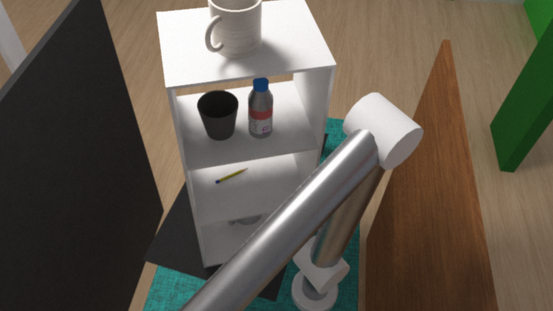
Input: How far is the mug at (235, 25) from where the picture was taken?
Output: 69 cm.
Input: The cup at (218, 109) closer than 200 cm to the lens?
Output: Yes.
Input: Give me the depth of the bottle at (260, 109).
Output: 85 cm.
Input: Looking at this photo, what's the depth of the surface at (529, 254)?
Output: 217 cm.
